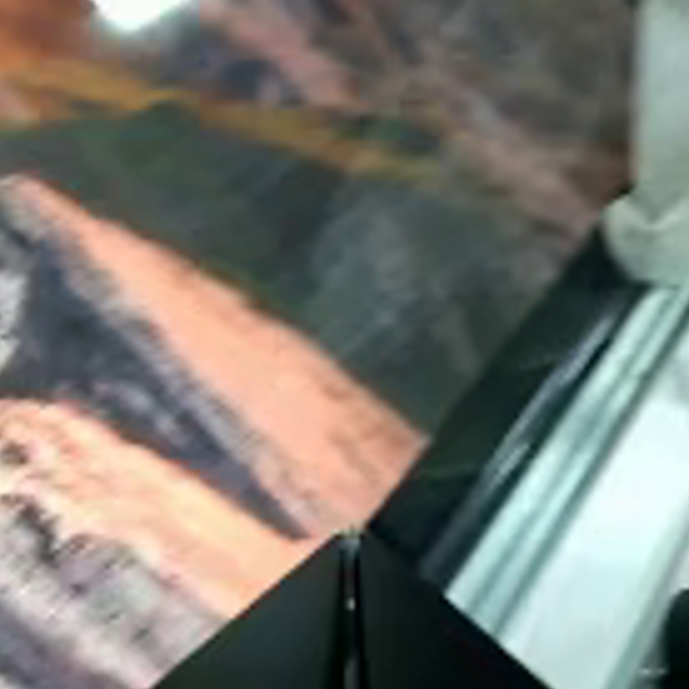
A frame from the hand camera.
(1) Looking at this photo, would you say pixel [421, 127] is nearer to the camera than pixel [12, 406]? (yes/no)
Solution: no
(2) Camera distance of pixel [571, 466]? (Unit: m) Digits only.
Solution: 0.792
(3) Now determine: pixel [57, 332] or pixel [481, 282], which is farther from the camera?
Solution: pixel [481, 282]
